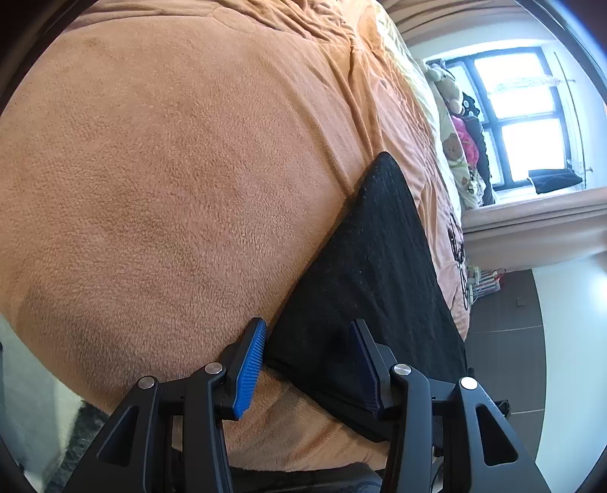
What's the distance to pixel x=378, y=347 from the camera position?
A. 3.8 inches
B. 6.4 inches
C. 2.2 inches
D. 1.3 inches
A. 3.8 inches
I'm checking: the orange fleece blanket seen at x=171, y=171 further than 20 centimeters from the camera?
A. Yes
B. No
B. No
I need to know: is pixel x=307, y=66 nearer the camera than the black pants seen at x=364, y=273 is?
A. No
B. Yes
A. No
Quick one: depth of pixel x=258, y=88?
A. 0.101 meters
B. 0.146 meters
B. 0.146 meters
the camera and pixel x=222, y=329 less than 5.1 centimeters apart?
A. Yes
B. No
B. No
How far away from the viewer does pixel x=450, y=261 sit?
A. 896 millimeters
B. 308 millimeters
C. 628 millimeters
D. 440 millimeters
C. 628 millimeters
